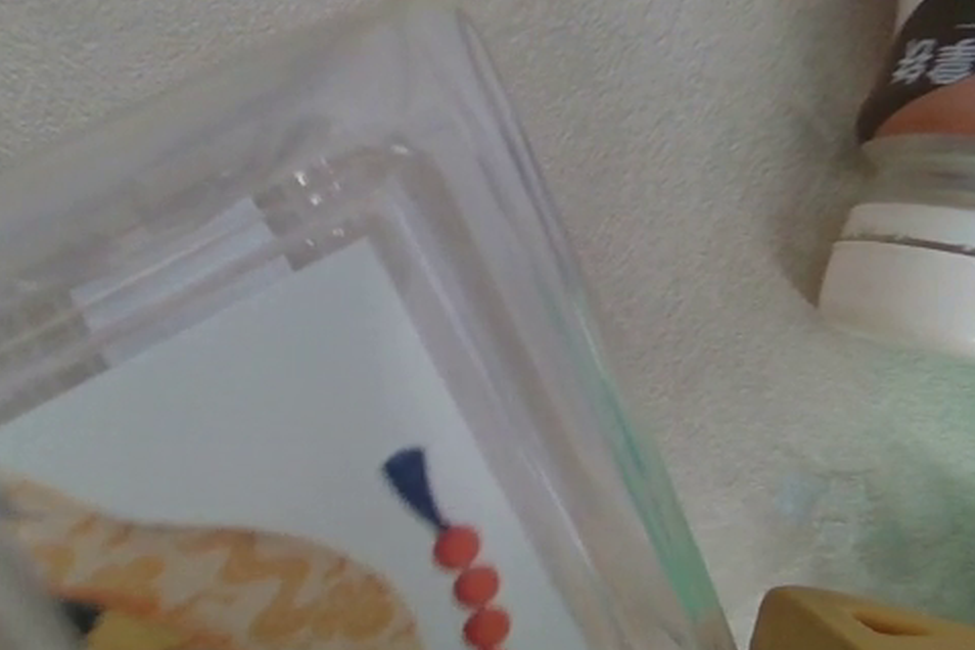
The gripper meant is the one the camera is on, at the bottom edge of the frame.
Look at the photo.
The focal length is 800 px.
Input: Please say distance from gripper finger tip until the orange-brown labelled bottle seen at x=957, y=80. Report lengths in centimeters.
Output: 10.2
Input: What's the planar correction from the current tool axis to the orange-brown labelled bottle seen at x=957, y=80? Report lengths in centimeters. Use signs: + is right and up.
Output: (7.5, 5.7)
